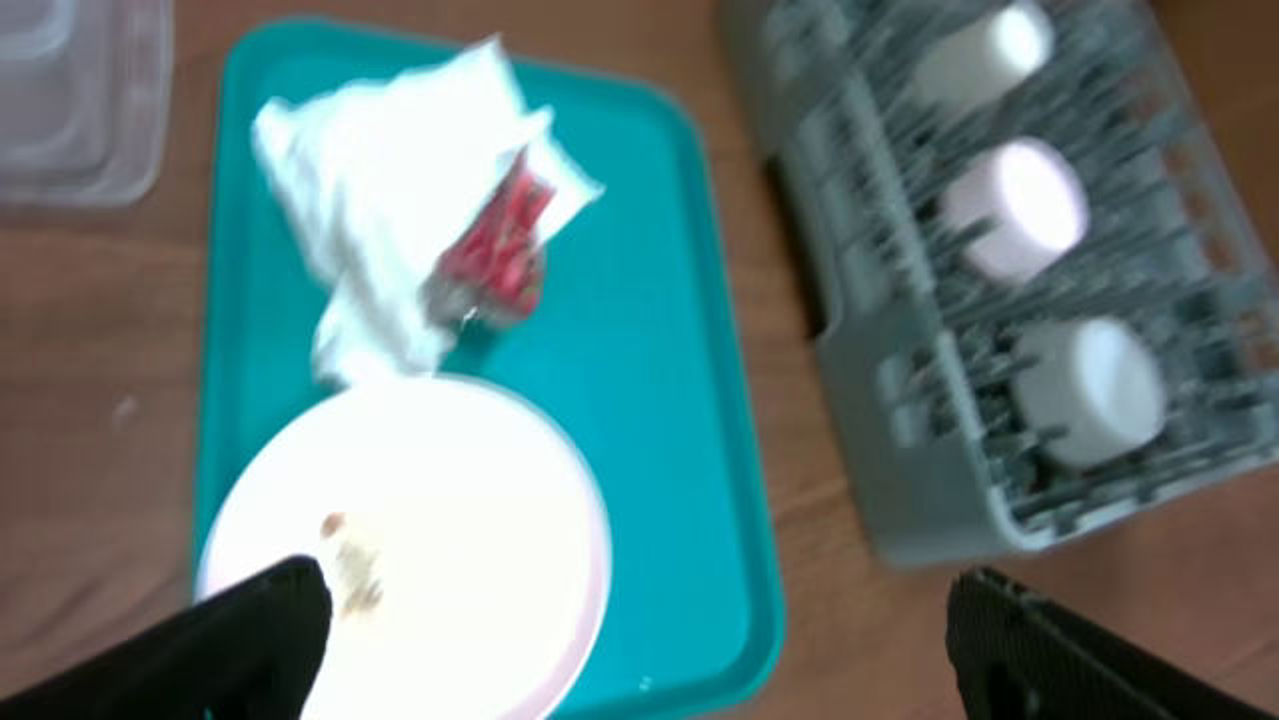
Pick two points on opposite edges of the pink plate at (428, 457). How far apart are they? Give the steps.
Actual size ≈ 18.6 cm
Edges: (204, 550), (607, 545)
Size in the image = √((607 - 204)² + (550 - 545)²) = 403 px
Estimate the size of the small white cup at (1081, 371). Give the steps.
Actual size ≈ 10.6 cm
Edges: (1062, 322), (1116, 457)
Size in the image = √((1116 - 1062)² + (457 - 322)²) = 145 px
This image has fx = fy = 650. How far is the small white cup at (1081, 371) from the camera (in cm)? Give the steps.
Distance from the camera = focal length × actual size / size in the image = 650 × 10.6 / 145 = 47.5 cm
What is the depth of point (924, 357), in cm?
41.0
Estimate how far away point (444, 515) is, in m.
0.327
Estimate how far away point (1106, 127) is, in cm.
66.8
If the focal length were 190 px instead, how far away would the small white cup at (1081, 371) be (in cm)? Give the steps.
Distance from the camera = focal length × actual size / size in the image = 190 × 10.6 / 145 = 13.9 cm
